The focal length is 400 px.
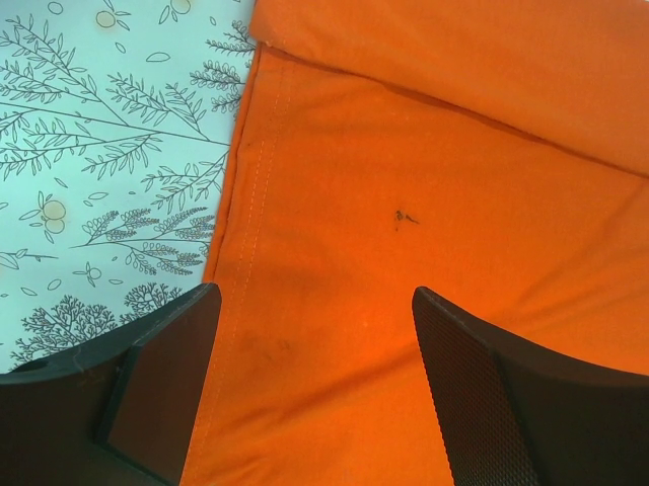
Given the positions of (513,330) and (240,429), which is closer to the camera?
(240,429)

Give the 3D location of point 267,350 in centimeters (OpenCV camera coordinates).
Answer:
(-2.7, 5.8, 22.0)

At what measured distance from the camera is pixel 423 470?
24.5cm

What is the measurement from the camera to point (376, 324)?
0.231 m

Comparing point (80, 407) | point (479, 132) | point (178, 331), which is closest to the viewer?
point (80, 407)

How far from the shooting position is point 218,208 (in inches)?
8.26

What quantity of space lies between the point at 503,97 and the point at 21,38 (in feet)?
0.825

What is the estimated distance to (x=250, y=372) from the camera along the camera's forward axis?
0.720ft

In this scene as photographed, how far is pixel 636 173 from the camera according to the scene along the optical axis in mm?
251

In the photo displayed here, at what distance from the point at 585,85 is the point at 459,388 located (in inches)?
9.09

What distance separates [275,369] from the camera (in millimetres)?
222

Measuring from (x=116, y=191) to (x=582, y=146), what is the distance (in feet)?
0.880

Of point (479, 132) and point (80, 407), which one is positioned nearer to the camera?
point (80, 407)

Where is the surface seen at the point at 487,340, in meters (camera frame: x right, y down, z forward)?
(0.039, 0.022, 0.091)

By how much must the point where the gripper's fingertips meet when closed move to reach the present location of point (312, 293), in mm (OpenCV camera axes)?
(-1, 8, 73)

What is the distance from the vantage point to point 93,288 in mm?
202

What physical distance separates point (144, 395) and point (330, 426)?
167mm

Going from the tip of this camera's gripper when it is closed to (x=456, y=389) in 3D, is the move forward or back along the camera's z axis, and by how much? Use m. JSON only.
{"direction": "back", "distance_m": 0.048}

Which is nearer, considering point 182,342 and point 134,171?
point 182,342

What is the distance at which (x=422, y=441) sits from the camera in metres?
0.243

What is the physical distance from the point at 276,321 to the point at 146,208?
9.1 centimetres

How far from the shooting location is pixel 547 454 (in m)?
0.064

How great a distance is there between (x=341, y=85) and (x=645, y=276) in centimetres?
23.5

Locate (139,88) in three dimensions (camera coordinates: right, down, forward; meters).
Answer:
(-0.089, -0.080, 0.198)

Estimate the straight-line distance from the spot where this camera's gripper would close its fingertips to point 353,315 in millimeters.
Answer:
84

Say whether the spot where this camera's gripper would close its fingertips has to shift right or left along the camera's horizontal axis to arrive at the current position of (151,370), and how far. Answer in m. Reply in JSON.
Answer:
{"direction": "left", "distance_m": 0.037}

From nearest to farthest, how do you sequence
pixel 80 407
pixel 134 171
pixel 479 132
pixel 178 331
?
pixel 80 407 < pixel 178 331 < pixel 134 171 < pixel 479 132
